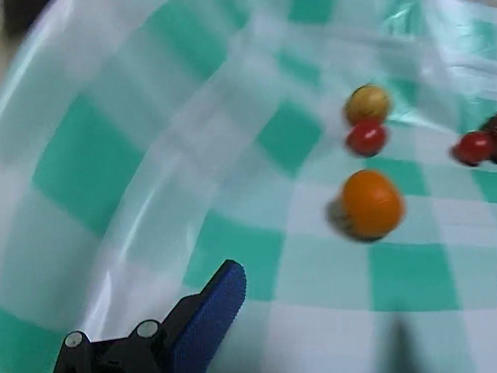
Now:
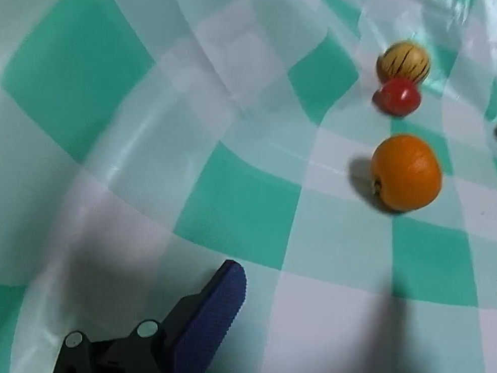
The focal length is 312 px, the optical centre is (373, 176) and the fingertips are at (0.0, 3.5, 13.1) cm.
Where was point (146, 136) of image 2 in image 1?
[150, 211]
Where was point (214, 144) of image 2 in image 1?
[206, 210]
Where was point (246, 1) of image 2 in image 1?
[209, 88]
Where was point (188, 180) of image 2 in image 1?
[189, 240]
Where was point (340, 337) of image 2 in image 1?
[331, 351]
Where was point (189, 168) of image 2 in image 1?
[189, 230]
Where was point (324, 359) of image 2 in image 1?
[317, 370]
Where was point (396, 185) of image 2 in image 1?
[362, 215]
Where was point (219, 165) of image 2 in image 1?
[212, 225]
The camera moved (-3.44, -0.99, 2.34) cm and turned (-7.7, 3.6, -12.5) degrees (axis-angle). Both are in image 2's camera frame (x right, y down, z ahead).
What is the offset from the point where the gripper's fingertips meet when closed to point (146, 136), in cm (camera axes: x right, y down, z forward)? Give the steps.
Match in image 1: (150, 211)
Lens distortion: too large to triangulate
Estimated depth ≈ 11.3 cm
Right of the camera ≈ -10.3 cm
Down from the camera ≈ -1.8 cm
From the fingertips = (right, down, depth) - fingertips = (-10.3, -1.8, 11.3) - (0.0, 3.5, 13.1) = (-10.3, -5.3, -1.8) cm
Is that point where the fingertips would close? no
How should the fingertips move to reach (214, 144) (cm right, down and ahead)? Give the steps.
Match in image 1: (206, 210)
Lens distortion: too large to triangulate
Estimated depth ≈ 15.1 cm
Right of the camera ≈ -8.5 cm
Down from the camera ≈ -1.7 cm
From the fingertips = (right, down, depth) - fingertips = (-8.5, -1.7, 15.1) - (0.0, 3.5, 13.1) = (-8.5, -5.2, 2.0) cm
Is that point where the fingertips would close? no
